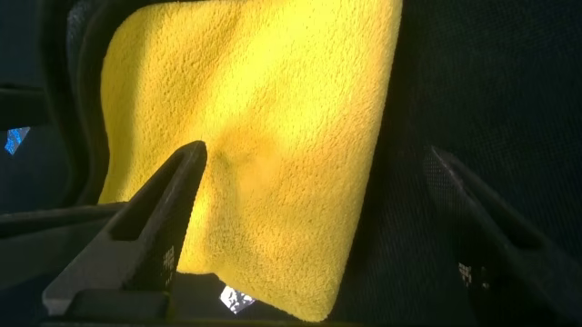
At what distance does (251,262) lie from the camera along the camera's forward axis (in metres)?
0.13

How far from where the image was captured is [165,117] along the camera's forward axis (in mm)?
140

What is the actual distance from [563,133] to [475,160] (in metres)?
0.04

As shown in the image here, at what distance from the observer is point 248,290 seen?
12.9 cm

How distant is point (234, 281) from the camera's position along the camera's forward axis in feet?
0.43

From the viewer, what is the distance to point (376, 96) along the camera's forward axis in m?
0.12

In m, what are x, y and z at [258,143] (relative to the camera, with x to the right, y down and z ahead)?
(-0.013, -0.011, 0.131)

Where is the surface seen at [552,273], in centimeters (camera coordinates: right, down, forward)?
(6.1, 2.5, 6.8)

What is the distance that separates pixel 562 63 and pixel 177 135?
7.04 inches

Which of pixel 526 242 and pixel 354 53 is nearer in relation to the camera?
pixel 526 242

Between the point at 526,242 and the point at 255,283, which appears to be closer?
the point at 526,242

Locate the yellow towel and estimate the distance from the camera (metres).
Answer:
(264, 135), 0.131 metres

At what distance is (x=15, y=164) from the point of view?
8.33 inches

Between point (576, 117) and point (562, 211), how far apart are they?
42 millimetres

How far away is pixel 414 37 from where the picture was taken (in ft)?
0.48

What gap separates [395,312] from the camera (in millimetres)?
147

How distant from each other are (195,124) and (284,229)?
0.212 feet

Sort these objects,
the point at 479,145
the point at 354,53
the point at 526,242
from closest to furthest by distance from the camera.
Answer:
the point at 526,242 < the point at 354,53 < the point at 479,145
